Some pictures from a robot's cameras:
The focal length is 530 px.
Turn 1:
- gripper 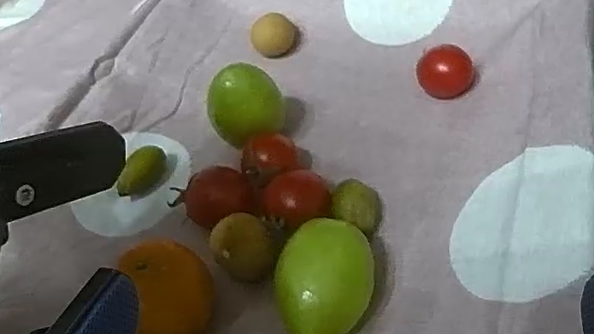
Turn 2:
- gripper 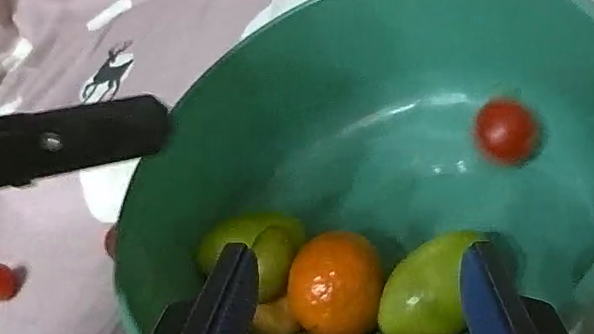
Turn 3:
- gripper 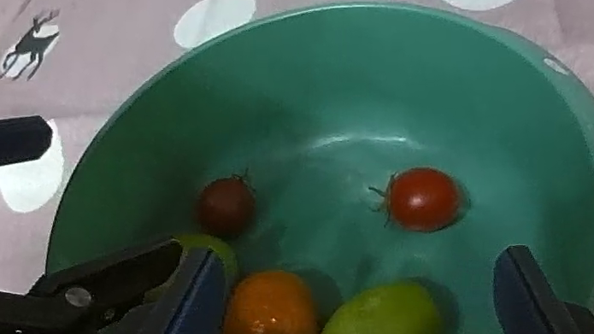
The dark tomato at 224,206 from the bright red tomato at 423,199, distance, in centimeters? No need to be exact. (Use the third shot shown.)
Around 9 centimetres, point to point.
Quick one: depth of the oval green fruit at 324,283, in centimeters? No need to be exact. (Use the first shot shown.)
17 centimetres, roughly.
